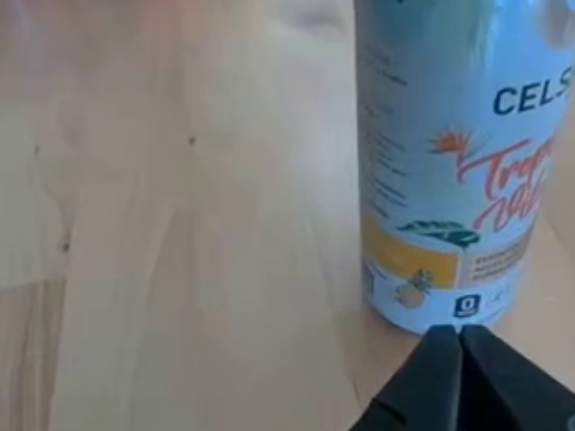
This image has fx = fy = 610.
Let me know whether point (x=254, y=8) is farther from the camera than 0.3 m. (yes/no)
Yes
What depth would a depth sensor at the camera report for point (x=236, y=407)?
About 0.20 m.
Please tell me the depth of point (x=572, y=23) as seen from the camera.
Looks like 0.13 m.
